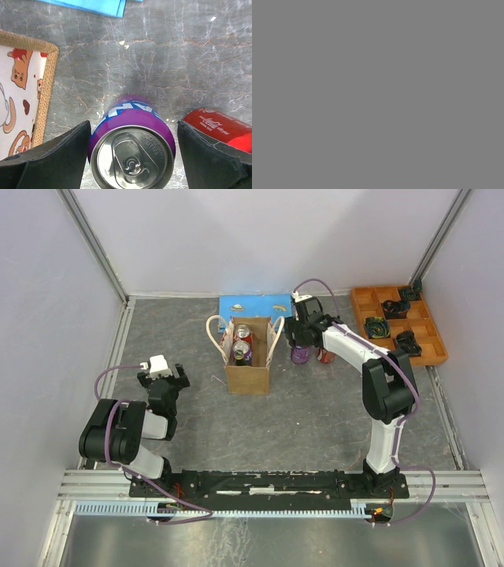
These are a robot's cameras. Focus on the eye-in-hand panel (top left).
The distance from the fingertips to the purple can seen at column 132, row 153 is 4.1 centimetres.
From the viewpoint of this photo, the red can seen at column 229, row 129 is 14.2 centimetres away.
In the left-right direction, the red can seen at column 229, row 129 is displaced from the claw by 7.9 centimetres right.
